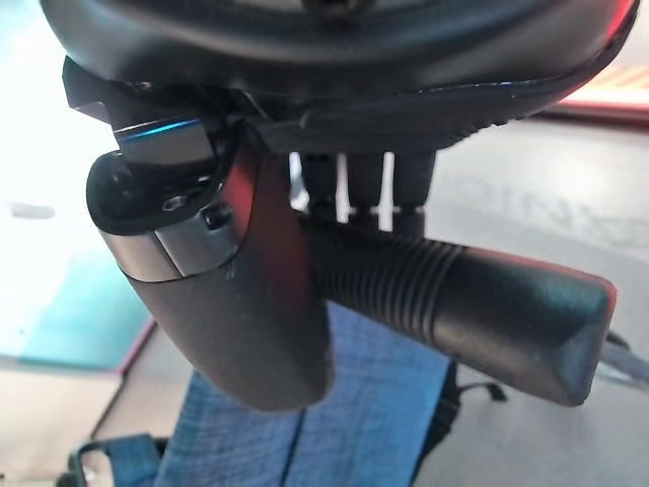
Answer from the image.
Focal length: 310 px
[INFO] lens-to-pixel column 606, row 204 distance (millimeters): 681
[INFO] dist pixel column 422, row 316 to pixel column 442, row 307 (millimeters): 6
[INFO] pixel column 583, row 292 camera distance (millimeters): 71
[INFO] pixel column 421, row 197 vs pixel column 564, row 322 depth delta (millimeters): 55
